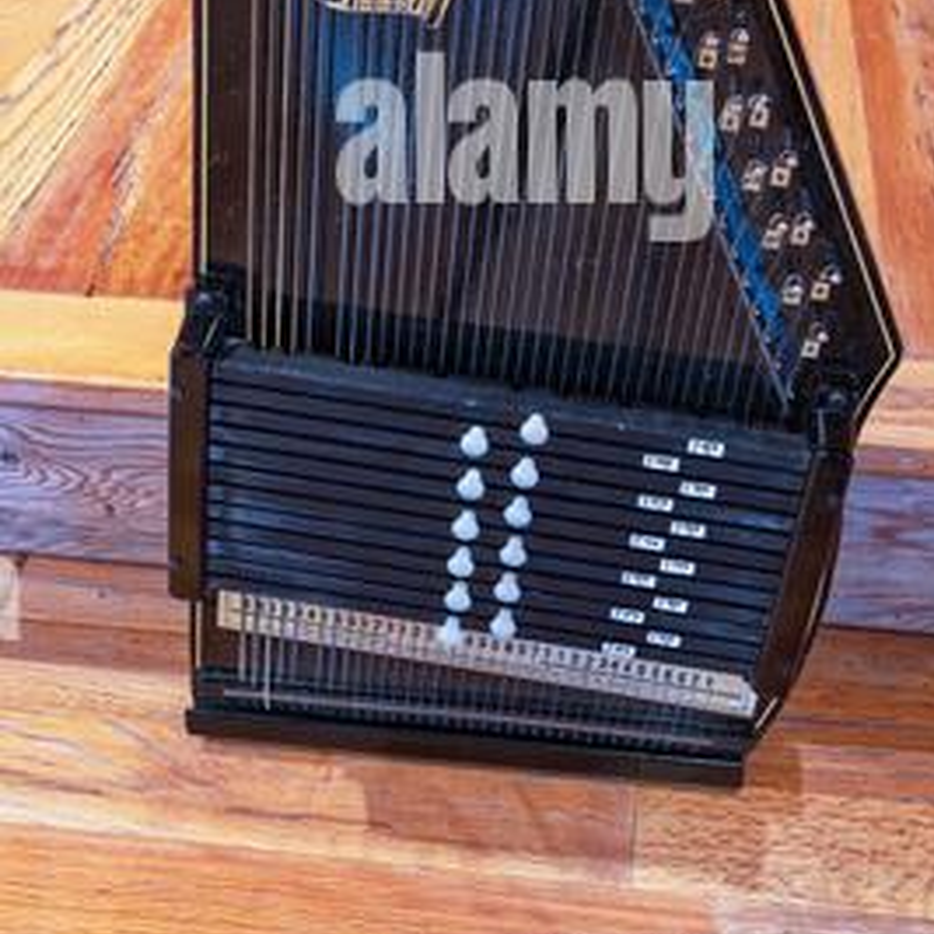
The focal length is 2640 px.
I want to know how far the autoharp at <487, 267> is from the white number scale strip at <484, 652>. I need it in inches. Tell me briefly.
Around 7.4 inches.

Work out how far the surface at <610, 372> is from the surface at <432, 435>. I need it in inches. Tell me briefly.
Looks like 3.2 inches.

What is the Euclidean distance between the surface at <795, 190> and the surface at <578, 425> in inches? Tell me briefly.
Approximately 5.4 inches.

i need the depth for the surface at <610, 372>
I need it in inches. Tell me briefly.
Looks like 44.3 inches.

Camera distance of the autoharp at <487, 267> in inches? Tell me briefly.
About 43.6 inches from the camera.

